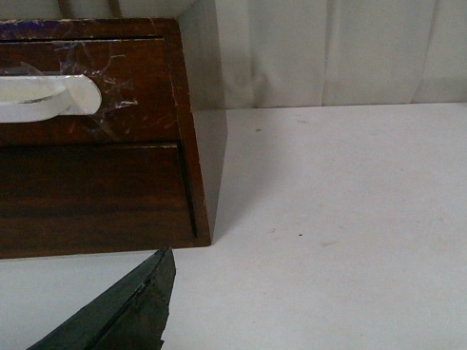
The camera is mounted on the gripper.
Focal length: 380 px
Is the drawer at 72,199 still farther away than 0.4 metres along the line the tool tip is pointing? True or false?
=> false
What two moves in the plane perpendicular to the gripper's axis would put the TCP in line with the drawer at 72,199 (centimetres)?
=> 20.0 centimetres to the left, then 11.7 centimetres down
